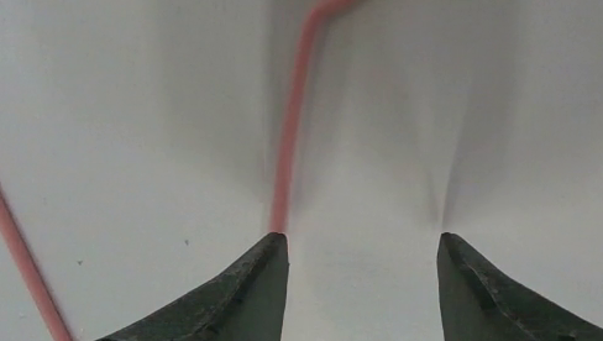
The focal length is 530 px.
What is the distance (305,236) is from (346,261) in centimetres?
1.5

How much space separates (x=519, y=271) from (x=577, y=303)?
21 millimetres

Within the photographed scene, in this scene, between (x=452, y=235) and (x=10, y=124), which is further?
(x=10, y=124)

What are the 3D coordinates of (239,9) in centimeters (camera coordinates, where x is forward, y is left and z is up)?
(15.2, 1.7, 4.5)

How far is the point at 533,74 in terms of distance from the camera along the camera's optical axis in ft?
0.461

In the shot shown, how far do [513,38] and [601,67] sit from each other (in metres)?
0.025

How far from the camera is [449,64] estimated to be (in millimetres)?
144

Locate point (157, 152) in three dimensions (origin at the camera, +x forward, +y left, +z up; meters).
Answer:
(0.168, 0.043, 0.005)

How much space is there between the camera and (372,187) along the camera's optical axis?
0.158 metres

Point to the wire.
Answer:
(294,109)

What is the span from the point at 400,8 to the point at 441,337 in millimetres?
102

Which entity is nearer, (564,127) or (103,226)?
(564,127)

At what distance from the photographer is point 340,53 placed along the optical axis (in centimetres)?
15.0

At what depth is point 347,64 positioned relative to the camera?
0.492 feet

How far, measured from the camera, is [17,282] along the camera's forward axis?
0.190m

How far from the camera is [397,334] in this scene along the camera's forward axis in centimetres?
16.8

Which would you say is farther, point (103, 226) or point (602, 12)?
point (103, 226)

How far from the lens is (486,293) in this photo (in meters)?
0.094
